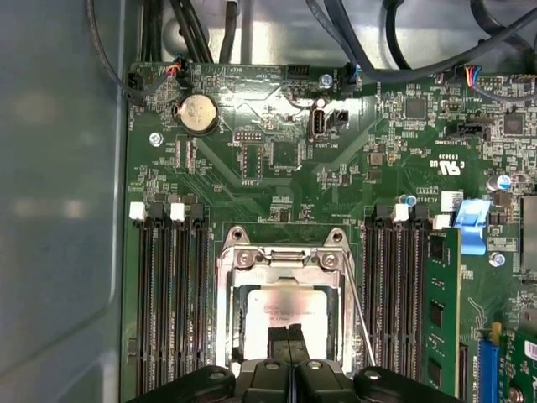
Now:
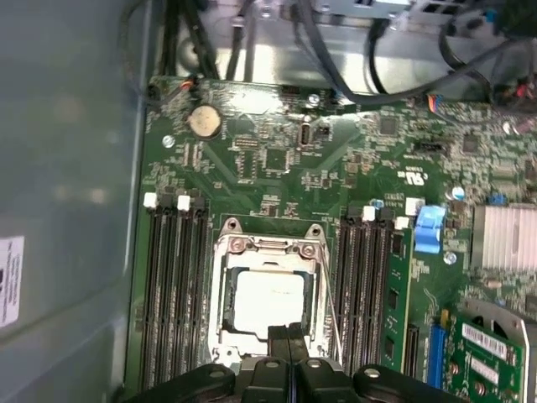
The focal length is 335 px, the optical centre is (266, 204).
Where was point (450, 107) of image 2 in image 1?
[487, 81]
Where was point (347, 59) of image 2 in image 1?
[361, 32]
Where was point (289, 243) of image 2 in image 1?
[306, 253]
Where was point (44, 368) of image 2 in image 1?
out of view
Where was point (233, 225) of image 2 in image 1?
[238, 235]
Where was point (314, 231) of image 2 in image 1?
[335, 236]
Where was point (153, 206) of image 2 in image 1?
[142, 217]
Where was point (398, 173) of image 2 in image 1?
[431, 162]
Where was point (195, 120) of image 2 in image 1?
[186, 112]
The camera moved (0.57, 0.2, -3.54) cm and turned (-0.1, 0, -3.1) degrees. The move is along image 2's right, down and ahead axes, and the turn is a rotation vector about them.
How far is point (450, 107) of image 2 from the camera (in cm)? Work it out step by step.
Same point in image 1: (487, 81)
Lens distortion: small
Without the rotation = (487, 81) rotated by (0.1, 0, 3.1) degrees = (493, 92)
Disparity in x = 493 - 450 = 43 px
Pixels from centre = 493 - 266 = 227 px
Depth = (focal length × move right - pixels from centre × move ahead) / disparity = (335 × 0.57 - 227 × (-3.54)) / 43 = (190.95 - (-803.58)) / 43 = 994.53 / 43 = 23.1 cm
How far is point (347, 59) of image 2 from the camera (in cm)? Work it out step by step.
Same point in image 1: (361, 32)
Lens distortion: small
Without the rotation = (361, 32) rotated by (0.1, 0, 3.1) degrees = (370, 37)
Disparity in x = 370 - 347 = 23 px
Pixels from centre = 370 - 266 = 104 px
Depth = (focal length × move right - pixels from centre × move ahead) / disparity = (335 × 0.57 - 104 × (-3.54)) / 23 = (190.95 - (-368.16)) / 23 = 559.11 / 23 = 24.3 cm
